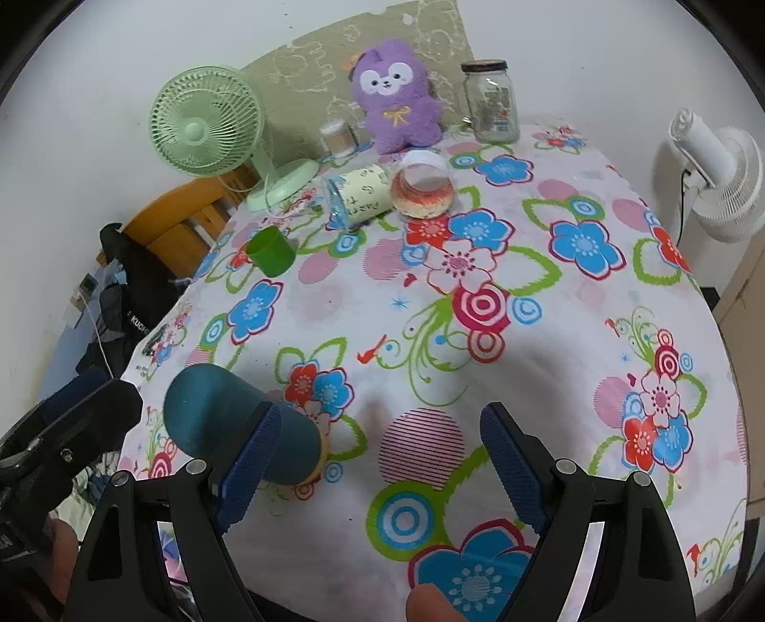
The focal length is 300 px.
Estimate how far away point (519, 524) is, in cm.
13.2
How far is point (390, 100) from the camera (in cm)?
37.7
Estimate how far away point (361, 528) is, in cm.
16.2
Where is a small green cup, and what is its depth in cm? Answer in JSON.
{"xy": [269, 249], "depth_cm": 32.3}
